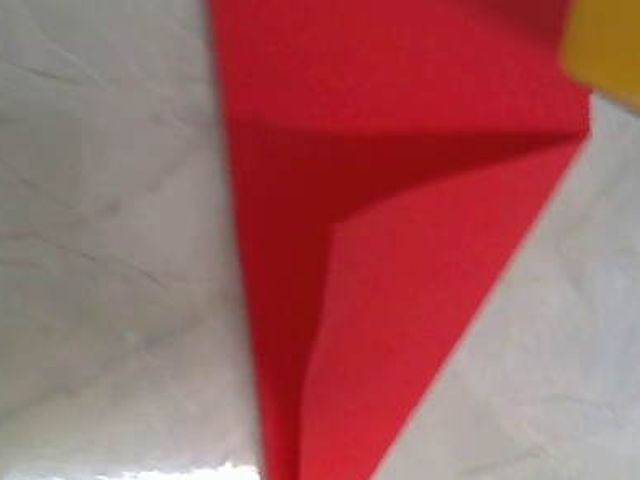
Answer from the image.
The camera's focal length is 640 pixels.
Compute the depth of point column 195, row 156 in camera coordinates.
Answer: 4.9 in
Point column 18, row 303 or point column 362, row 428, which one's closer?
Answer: Point column 18, row 303
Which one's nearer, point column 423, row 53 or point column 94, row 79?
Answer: Point column 94, row 79
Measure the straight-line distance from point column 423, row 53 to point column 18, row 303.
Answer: 3.8 in
